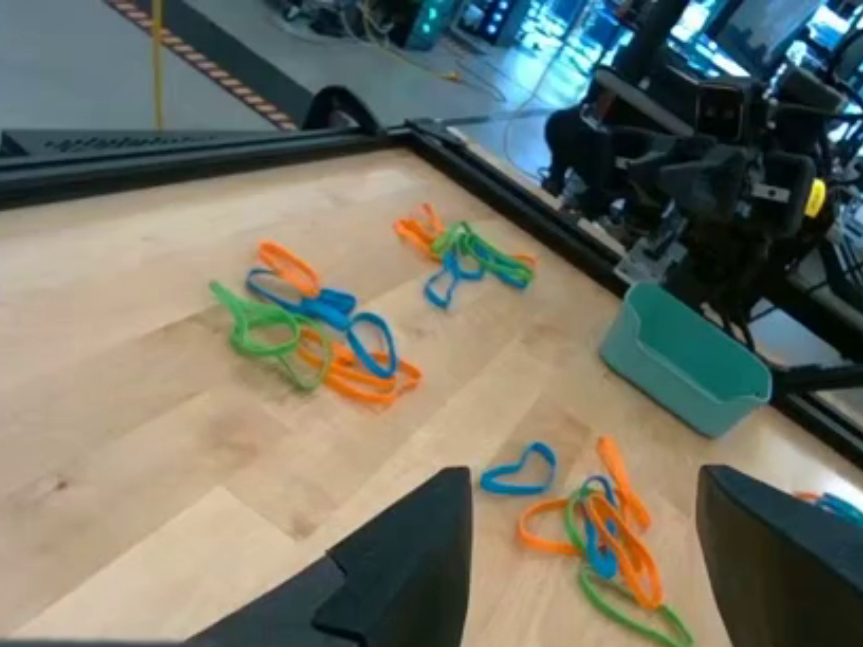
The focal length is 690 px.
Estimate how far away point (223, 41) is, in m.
3.355
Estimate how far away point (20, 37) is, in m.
2.329
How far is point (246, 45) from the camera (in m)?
3.472
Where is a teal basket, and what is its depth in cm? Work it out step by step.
Position in the image: (656, 362)
Edge pixels: (619, 315), (749, 409)
Size in the image = sqrt((749 - 619)**2 + (409 - 315)**2) = 160 px
Real size ~ 13.8 cm
Distance = focal length * real size / size in the image = 690 * 13.8 / 160 = 59.5 cm
